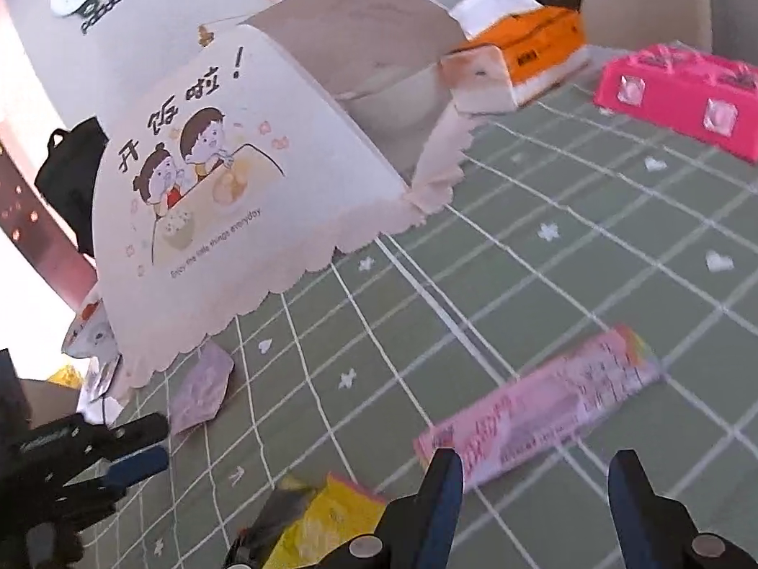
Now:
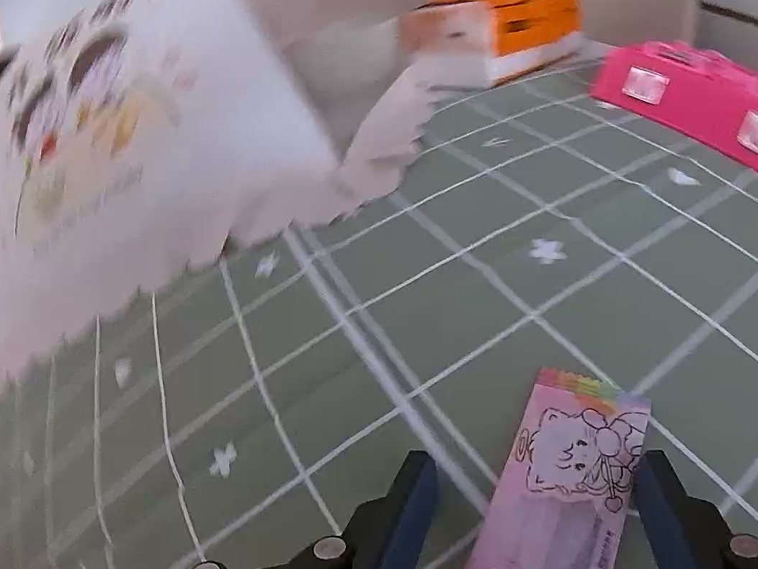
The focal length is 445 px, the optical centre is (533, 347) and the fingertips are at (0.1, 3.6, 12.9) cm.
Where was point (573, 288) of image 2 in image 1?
[562, 254]
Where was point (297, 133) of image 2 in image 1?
[374, 172]
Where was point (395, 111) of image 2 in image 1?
[443, 144]
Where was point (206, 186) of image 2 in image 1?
[312, 217]
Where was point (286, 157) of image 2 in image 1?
[369, 190]
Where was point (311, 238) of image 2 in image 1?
[394, 242]
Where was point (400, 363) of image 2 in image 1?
[457, 312]
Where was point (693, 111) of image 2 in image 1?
[667, 106]
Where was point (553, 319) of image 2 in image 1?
[551, 277]
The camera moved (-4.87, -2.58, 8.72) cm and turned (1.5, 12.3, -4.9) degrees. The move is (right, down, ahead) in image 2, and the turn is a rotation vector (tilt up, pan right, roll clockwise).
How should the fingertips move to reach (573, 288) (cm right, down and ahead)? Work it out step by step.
In image 1: (562, 254)
Lens distortion: small
With the camera's turn undone = (562, 254) rotated by (-1.5, -12.3, 4.9) degrees = (474, 264)
Parallax in x = 474 - 573 = -99 px
Pixels from centre = 474 - 533 = -59 px
Depth = (focal length * move right - pixels from centre * move ahead) / parallax = (445 * (-4.87) - (-59) * 8.72) / (-99) = (-2167.15 - (-514.48)) / (-99) = -1652.67 / (-99) = 16.7 cm
Right of the camera = (x - centre x) * depth / focal length = (573 - 533) * 16.7 / 445 = 1.5 cm
Down from the camera = (y - centre y) * depth / focal length = (288 - 347) * 16.7 / 445 = -2.2 cm
Offset = (right, down, depth) - fingertips = (1.5, -2.2, 16.7) - (0.1, 3.6, 12.9) = (1.4, -5.8, 3.8) cm
Would closing now pinch that exact spot? no
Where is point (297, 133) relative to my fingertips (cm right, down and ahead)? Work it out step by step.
In image 1: (374, 172)
Lens distortion: too large to triangulate
Depth by eye ~ 20.1 cm
Right of the camera ~ -13.1 cm
Down from the camera ~ -11.9 cm
Offset = (right, down, depth) - fingertips = (-13.1, -11.9, 20.1) - (0.1, 3.6, 12.9) = (-13.2, -15.5, 7.2) cm
Would closing now pinch that exact spot? no
